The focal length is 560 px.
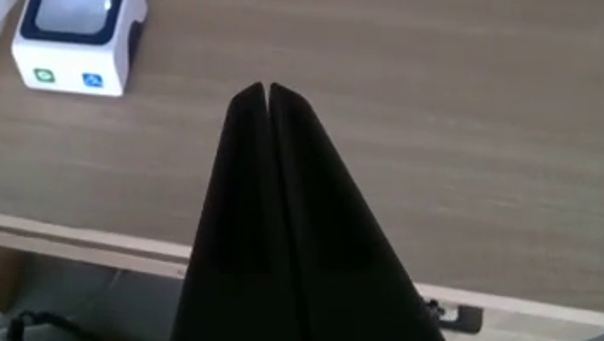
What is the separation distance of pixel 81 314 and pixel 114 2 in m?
0.800

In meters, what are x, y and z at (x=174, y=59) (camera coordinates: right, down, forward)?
(-0.123, -0.106, 0.521)

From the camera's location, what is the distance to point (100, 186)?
1.493ft

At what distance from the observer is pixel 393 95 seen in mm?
527

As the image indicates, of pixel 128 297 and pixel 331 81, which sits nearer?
pixel 331 81

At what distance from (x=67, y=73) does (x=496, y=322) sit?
45.3 centimetres

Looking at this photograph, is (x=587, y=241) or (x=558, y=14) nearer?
(x=587, y=241)

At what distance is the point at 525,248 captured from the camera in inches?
18.81

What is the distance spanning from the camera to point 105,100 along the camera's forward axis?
0.493 meters

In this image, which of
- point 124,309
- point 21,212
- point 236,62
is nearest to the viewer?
point 21,212

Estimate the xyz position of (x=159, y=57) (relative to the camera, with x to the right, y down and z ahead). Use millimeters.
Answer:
(-138, -108, 521)

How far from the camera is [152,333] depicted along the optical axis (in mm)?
1079

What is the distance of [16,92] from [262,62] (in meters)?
0.233

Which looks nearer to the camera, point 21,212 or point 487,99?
point 21,212

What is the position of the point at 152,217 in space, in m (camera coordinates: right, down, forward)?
(-0.122, 0.038, 0.447)

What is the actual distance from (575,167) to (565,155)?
0.013m

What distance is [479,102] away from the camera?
534 millimetres

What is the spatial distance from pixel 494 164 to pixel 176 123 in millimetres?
276

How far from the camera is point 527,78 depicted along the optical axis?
55.3 cm

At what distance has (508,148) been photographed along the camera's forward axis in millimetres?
516

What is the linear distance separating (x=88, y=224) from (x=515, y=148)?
368mm

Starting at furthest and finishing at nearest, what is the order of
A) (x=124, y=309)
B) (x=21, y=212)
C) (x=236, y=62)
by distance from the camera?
(x=124, y=309), (x=236, y=62), (x=21, y=212)

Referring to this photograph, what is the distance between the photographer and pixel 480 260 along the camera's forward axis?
0.468 m
